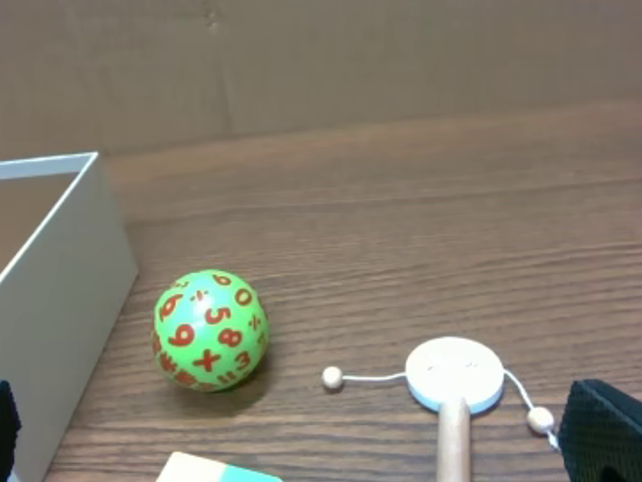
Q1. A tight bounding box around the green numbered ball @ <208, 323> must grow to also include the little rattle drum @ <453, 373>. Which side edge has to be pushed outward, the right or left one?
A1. Right.

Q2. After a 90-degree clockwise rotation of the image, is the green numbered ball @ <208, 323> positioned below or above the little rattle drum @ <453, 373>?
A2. Above.

